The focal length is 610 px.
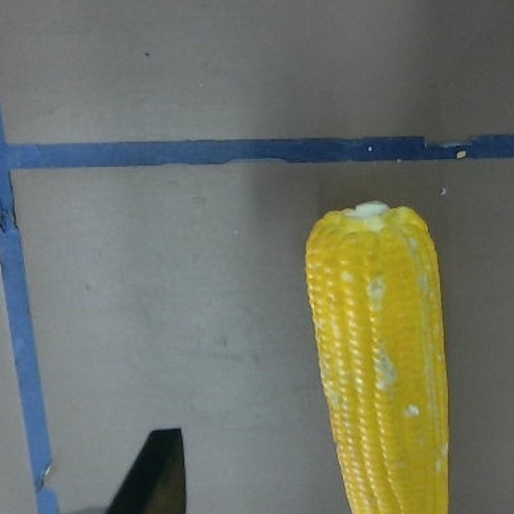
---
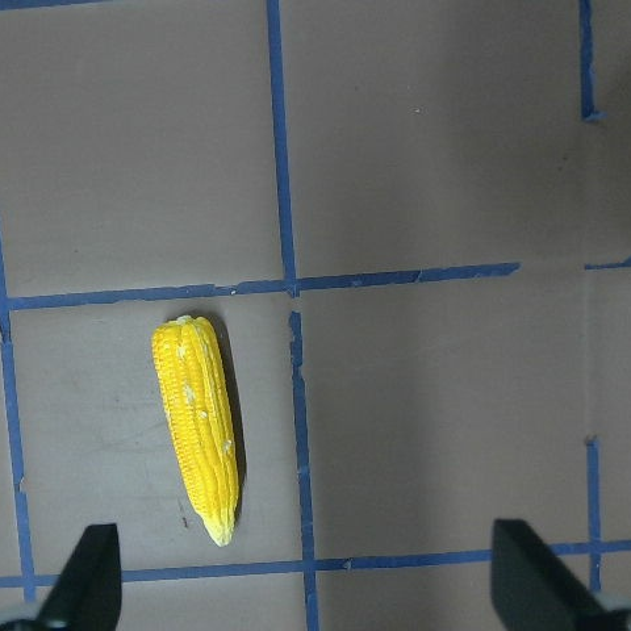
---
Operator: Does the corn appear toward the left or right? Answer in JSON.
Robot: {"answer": "left"}
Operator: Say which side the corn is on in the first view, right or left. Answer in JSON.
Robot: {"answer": "right"}
